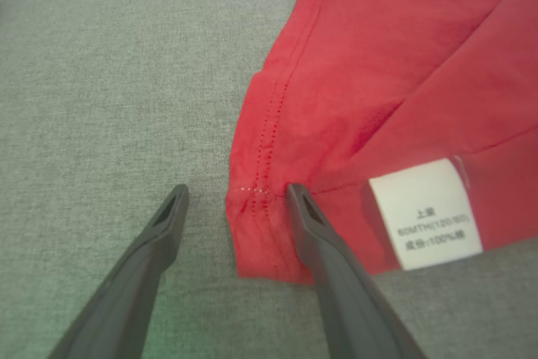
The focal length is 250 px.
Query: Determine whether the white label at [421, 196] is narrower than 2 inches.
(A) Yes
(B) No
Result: A
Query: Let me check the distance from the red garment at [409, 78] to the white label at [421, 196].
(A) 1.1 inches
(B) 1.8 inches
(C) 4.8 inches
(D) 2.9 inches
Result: D
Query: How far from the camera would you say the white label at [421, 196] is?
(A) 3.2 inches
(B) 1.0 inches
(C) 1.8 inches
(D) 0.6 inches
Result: A
